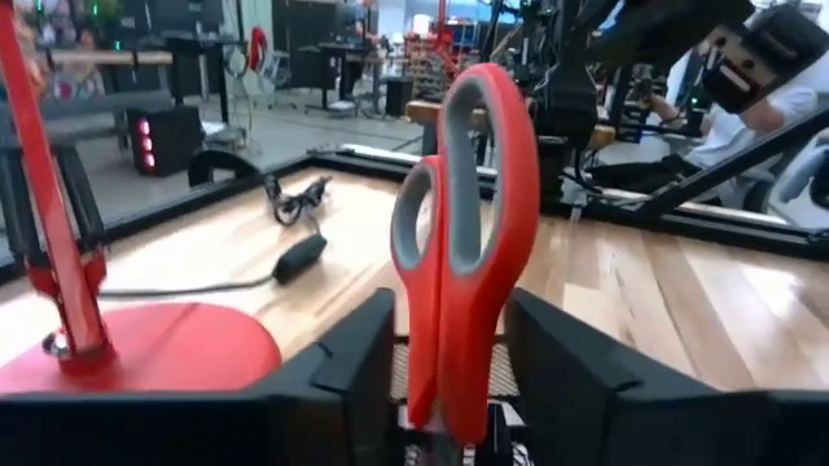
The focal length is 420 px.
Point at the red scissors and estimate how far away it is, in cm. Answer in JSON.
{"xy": [459, 277], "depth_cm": 9.8}
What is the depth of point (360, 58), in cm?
488.7
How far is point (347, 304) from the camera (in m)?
0.345
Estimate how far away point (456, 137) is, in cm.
11.4
